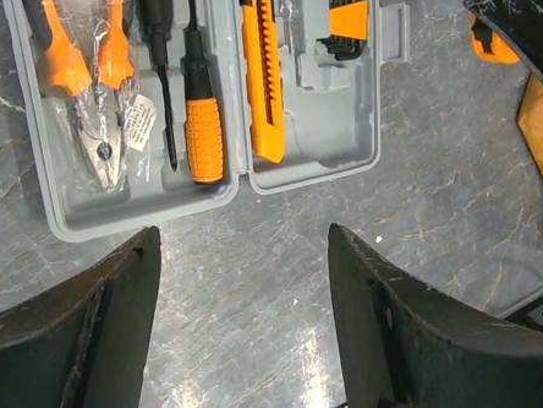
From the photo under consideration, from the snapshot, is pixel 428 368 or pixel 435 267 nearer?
pixel 428 368

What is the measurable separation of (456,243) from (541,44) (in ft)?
0.907

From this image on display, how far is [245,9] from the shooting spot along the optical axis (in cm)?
29.4

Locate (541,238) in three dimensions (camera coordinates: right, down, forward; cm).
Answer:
(32.4, 4.1, 59.2)

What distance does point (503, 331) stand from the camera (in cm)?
7.2

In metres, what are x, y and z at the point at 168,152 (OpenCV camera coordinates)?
(-0.066, -0.033, 0.300)

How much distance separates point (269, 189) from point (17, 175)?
0.158 metres

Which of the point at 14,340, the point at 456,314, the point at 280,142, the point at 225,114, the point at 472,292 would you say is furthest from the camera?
the point at 472,292

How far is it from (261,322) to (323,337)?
2.79 inches

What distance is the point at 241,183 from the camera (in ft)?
1.141

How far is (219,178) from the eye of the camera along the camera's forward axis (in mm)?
309

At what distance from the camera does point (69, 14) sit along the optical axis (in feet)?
0.772

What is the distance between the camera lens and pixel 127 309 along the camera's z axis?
0.108 m

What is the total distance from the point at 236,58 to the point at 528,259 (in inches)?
18.28

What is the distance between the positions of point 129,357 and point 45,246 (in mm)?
203

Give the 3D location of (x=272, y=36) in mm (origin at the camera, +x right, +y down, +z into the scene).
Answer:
(0, -110, 309)

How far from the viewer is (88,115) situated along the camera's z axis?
0.259 metres

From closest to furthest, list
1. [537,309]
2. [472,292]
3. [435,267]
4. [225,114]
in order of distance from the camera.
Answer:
[225,114] < [435,267] < [472,292] < [537,309]

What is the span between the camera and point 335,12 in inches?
13.33

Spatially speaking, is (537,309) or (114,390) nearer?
(114,390)

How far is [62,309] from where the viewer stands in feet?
0.272

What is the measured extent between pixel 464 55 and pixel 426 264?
0.203m

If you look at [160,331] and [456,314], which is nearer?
[456,314]
